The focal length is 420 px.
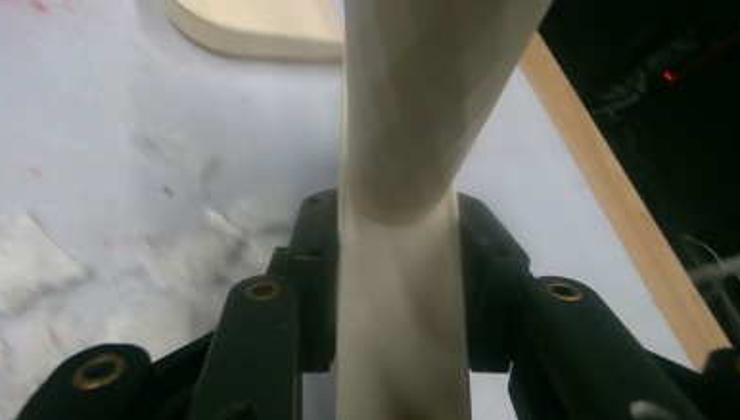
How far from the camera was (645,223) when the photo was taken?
343mm

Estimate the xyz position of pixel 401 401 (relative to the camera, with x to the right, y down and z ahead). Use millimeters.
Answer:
(6, 35, 76)

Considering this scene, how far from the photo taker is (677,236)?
4.670 feet

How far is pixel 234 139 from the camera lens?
7.37 inches

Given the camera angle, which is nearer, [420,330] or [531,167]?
[420,330]

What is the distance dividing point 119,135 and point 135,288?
0.213 feet

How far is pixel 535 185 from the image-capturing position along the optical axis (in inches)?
10.79

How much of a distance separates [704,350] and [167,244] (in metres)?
0.351

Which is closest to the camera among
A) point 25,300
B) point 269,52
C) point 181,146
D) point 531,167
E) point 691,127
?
point 25,300

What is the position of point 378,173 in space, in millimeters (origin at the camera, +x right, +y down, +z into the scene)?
(2, -7, 85)

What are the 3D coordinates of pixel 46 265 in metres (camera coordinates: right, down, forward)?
(-0.106, 0.018, 0.131)

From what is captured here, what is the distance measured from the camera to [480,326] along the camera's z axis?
0.081 metres

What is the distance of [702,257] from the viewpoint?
133.4 cm

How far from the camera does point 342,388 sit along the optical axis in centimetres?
7.7

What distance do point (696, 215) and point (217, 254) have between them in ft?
5.462

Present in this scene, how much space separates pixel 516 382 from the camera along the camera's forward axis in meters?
0.076

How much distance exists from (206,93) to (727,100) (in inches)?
68.85

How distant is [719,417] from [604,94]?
5.874 ft

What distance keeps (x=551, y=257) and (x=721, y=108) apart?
1.598 meters

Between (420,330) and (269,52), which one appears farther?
(269,52)

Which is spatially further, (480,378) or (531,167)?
(531,167)

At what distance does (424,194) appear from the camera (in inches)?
3.49

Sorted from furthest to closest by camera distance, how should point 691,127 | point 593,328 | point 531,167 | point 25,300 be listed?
point 691,127 → point 531,167 → point 25,300 → point 593,328
